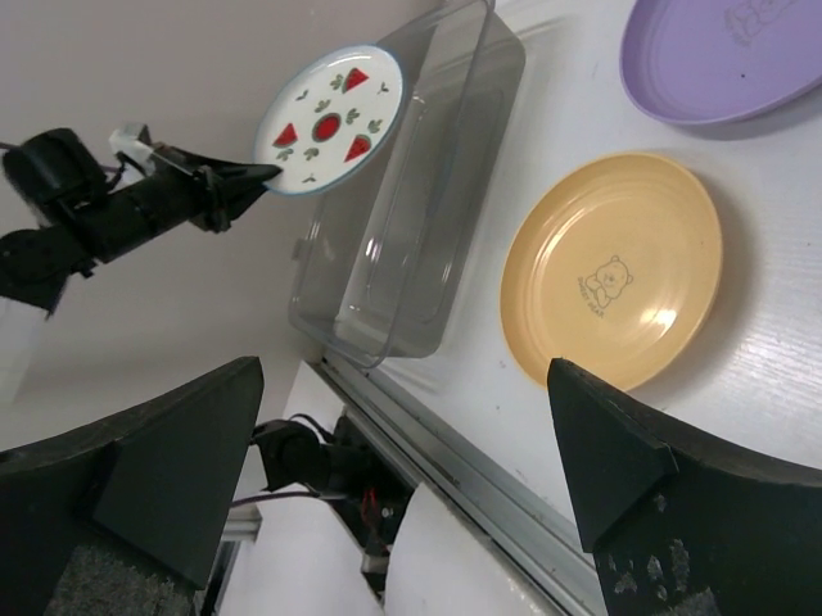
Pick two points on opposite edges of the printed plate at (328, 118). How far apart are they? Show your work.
True size: about 17.2 cm
Edge pixels: (279, 165), (394, 61)
Size in pixels = sqrt((394 - 279)^2 + (165 - 61)^2) = 155 px
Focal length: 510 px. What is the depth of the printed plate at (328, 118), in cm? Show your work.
Depth = focal length * true size / size in pixels = 510 * 17.2 / 155 = 56.6 cm
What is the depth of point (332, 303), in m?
0.769
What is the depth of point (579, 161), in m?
0.462
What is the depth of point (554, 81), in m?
0.519
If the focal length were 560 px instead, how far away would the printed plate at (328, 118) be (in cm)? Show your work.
Depth = focal length * true size / size in pixels = 560 * 17.2 / 155 = 62.1 cm
